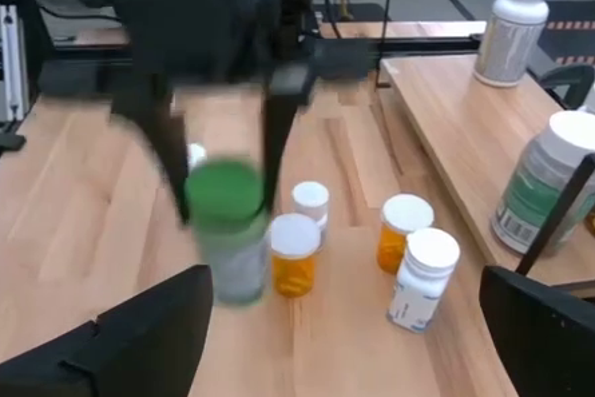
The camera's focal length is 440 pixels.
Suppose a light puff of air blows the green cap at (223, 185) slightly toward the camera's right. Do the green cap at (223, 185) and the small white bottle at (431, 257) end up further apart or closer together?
Closer together.
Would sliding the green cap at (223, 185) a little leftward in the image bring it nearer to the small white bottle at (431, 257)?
No.
